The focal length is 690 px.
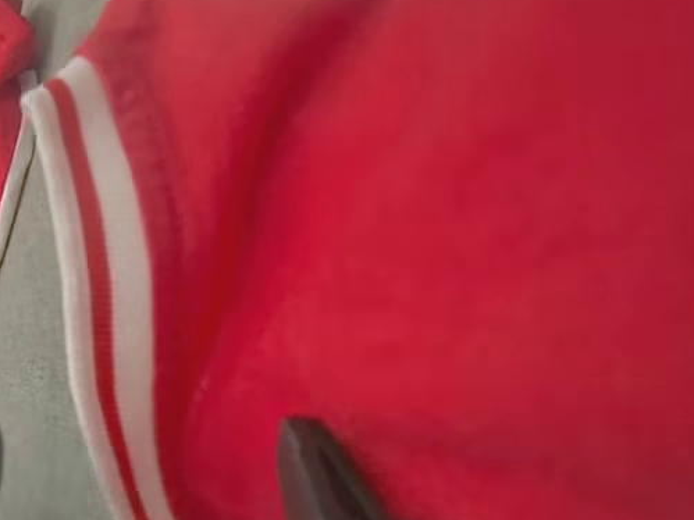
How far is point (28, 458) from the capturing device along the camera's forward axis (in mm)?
251

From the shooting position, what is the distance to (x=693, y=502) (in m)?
0.083

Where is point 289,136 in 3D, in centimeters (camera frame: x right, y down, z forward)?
(-1.0, -2.0, 11.9)

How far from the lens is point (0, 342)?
299mm

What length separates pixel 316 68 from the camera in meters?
0.118

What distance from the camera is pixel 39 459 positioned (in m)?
0.242

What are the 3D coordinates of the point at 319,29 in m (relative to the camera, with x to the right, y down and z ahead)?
(-0.005, -0.037, 0.117)

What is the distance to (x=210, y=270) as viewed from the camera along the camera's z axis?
0.116 m

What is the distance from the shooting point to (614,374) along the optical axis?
88mm

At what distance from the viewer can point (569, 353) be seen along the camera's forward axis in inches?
3.59

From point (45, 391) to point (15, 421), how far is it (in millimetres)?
36

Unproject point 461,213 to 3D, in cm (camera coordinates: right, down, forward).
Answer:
(1.4, -0.6, 10.3)

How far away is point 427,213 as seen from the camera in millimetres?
106
